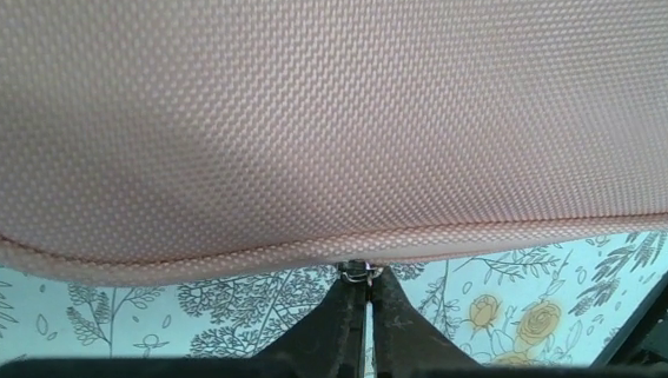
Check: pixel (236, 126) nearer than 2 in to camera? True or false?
false
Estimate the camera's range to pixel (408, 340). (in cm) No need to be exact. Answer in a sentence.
Pixel (408, 340) appears at a camera distance of 9 cm.
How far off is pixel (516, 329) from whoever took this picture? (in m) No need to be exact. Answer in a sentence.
In camera coordinates, pixel (516, 329) has a depth of 0.27 m.
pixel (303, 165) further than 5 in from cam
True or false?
false
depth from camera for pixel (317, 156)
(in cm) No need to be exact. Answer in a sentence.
In this image, the depth of pixel (317, 156) is roughly 10 cm.
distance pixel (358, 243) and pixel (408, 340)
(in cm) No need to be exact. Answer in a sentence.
In the real scene, pixel (358, 243) and pixel (408, 340) are separated by 3 cm, point to point.
